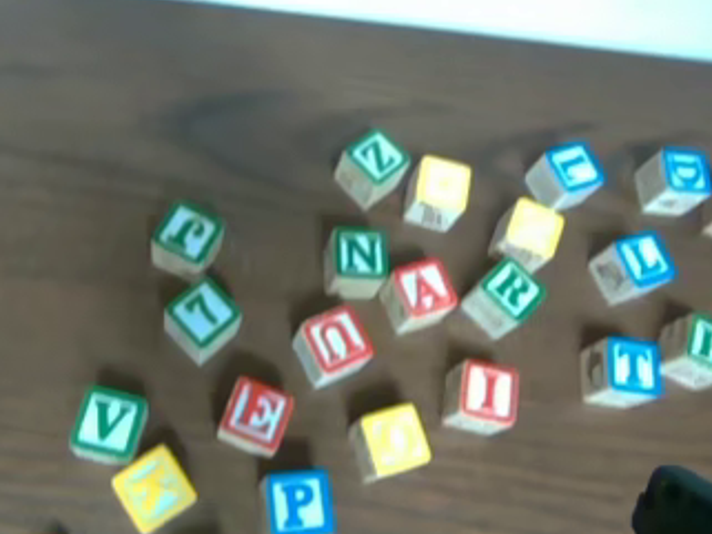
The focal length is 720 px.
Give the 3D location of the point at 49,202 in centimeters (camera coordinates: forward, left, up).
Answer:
(40.0, 17.7, 3.7)

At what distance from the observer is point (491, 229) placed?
463 millimetres

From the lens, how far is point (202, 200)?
42.3cm

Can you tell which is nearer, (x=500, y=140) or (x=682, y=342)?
(x=682, y=342)

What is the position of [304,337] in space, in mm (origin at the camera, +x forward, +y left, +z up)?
(376, 27, -37)

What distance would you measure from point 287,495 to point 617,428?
0.667ft

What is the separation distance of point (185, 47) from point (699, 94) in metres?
0.372

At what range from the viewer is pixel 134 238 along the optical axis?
1.326ft

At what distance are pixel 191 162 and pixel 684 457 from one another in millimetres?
335

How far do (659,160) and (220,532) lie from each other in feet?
1.147

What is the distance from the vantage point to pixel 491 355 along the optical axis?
0.431 meters

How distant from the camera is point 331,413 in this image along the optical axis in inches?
15.53

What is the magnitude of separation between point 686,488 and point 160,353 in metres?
0.328

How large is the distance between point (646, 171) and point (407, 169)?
0.160 metres

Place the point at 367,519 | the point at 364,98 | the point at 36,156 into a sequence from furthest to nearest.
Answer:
the point at 364,98
the point at 36,156
the point at 367,519

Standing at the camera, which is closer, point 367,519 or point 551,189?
point 367,519

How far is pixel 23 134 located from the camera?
41.1 cm

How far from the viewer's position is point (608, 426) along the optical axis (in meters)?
0.432

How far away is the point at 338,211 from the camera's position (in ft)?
1.451

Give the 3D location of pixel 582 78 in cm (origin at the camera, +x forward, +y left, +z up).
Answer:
(53.0, -15.9, 13.4)

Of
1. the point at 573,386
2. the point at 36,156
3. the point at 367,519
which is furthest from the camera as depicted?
the point at 573,386

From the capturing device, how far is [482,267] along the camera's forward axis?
45.2 centimetres
